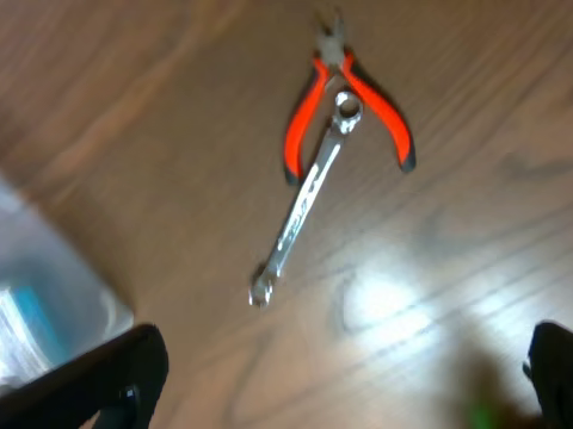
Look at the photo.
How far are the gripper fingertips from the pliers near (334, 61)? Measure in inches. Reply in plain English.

The pliers near (334, 61) is located 8 in from the end effector's fingertips.

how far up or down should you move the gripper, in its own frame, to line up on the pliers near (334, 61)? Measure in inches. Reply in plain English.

The gripper's vertical error to the pliers near (334, 61), expressed in its own frame, is 2 in up.

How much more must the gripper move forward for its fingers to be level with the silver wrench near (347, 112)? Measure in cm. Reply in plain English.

To be level with the silver wrench near (347, 112), the gripper must still advance 18 cm.

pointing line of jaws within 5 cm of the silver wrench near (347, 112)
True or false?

true

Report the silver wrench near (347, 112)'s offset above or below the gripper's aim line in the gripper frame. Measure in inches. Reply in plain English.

The gripper's vertical error to the silver wrench near (347, 112), expressed in its own frame, is 1 in up.

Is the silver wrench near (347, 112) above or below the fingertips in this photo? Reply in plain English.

The silver wrench near (347, 112) appears above the fingertips in the photo.

